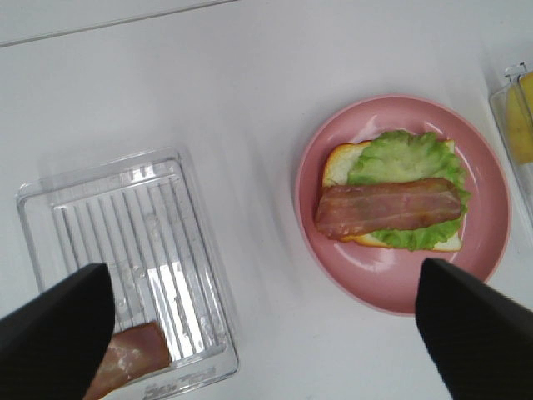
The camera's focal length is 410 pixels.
Approach-axis distance from fingertips to the pink plate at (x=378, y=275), please.

About 23.8 cm.

From the wrist camera view, how far is the thick white bread slice at (x=345, y=154) from the fingertips?

About 28.8 cm.

How far are the tips of the gripper jaws from the bacon at (x=352, y=210)?

About 26.9 cm.

Side offset from my fingertips to the pink plate?

Right: 11.4 cm.

